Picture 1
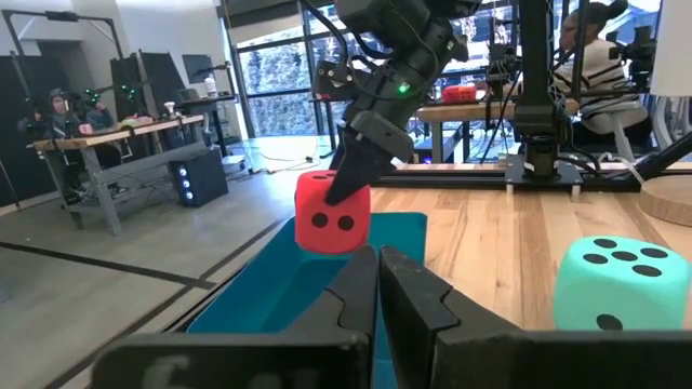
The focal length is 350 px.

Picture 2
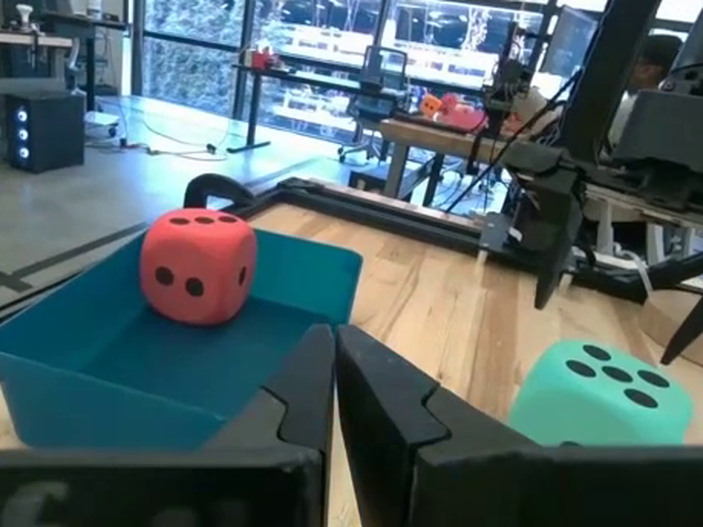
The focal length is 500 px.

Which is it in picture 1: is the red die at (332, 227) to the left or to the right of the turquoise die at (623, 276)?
left

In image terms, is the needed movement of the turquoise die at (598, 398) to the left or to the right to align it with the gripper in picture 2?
left

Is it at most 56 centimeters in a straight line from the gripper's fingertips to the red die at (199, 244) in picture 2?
Yes.

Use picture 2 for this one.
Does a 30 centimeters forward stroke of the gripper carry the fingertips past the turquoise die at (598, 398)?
Yes.

